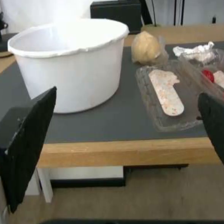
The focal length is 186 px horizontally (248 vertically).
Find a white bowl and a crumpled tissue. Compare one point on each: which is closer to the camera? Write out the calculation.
White bowl: pixel (70, 61), depth ≈ 28.1 cm
Crumpled tissue: pixel (196, 51), depth ≈ 48.2 cm
Comparison: 28.1 < 48.2
Closer: white bowl
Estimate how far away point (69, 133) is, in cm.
29.4
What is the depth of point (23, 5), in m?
0.882
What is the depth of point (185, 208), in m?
1.083
